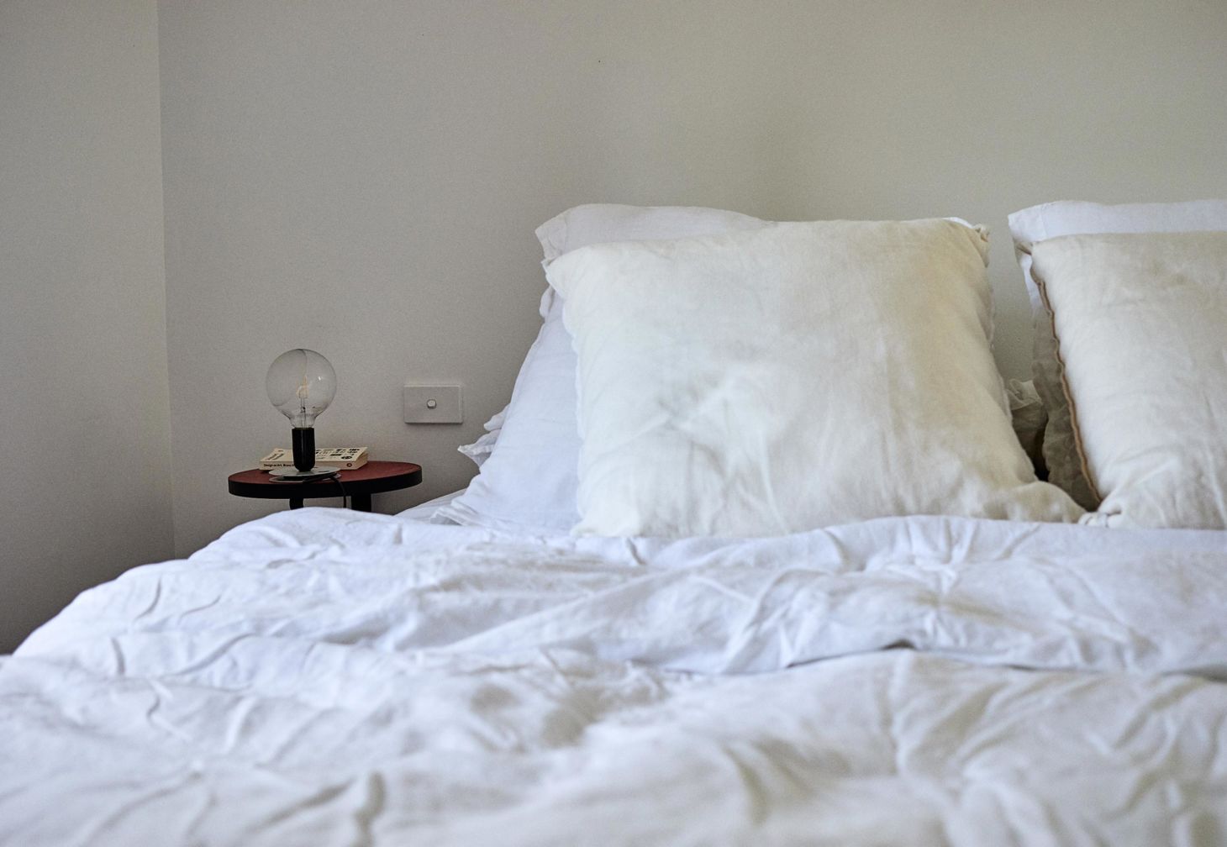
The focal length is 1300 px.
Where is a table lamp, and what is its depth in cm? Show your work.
Pixel: (302, 404)
Opposite edges: (298, 348), (307, 479)
Span in pixels = √((307 − 298)² + (479 − 348)²) = 131 px
Real span ≈ 24.6 cm
Depth = focal length × real span / span in pixels = 1300 × 24.6 / 131 = 244.1 cm
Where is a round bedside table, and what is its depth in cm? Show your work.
Pixel: (329, 489)
Opposite edges: (231, 491), (420, 479)
Span in pixels = √((420 − 231)² + (491 − 479)²) = 189 px
Real span ≈ 34.1 cm
Depth = focal length × real span / span in pixels = 1300 × 34.1 / 189 = 234.6 cm
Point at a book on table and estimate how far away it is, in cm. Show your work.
Pixel: (320, 458)
Opposite edges: (260, 460), (367, 457)
Span in pixels = √((367 − 260)² + (460 − 457)²) = 107 px
Real span ≈ 20.4 cm
Depth = focal length × real span / span in pixels = 1300 × 20.4 / 107 = 247.9 cm
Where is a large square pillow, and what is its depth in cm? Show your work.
Pixel: (790, 382)
Opposite edges: (581, 370), (1000, 393)
Span in pixels = √((1000 − 581)² + (393 − 370)²) = 420 px
Real span ≈ 56.9 cm
Depth = focal length × real span / span in pixels = 1300 × 56.9 / 420 = 176.1 cm
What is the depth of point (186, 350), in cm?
266.1
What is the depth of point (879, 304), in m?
1.807
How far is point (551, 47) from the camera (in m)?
2.584
